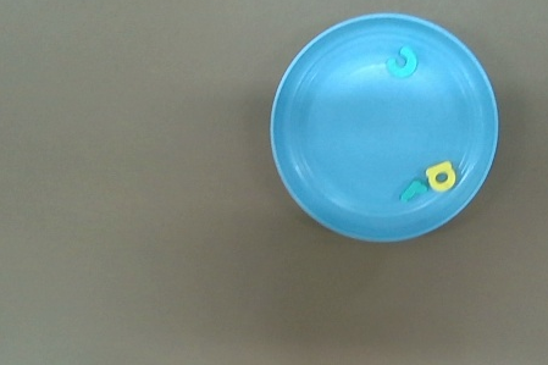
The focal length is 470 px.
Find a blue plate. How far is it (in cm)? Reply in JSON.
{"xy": [386, 100], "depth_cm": 41.7}
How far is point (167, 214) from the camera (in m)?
0.494
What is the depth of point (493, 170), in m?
0.439
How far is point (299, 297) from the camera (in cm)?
52.4
